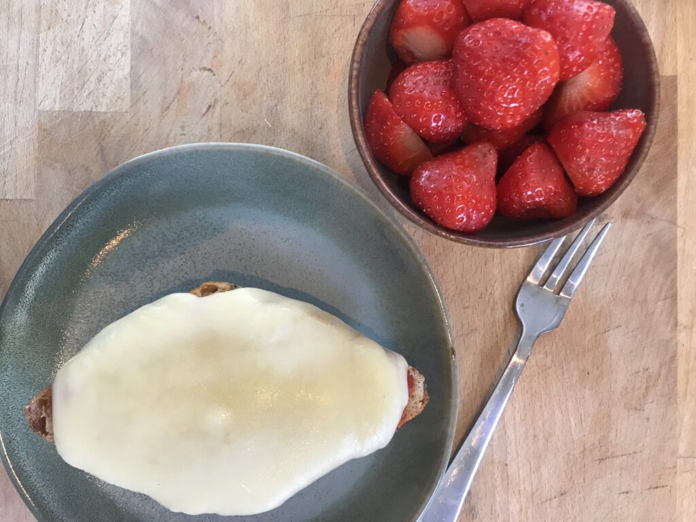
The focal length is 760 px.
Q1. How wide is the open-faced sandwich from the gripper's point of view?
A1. 0.092 meters.

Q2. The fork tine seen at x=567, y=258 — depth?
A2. 0.342 meters.

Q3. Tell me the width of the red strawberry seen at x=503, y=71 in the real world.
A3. 0.038 meters.

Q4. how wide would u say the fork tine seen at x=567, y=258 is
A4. 0.004 meters.

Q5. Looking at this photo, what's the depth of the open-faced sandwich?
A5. 0.301 meters.

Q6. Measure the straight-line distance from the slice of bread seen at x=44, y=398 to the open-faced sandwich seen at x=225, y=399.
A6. 0.075 meters.

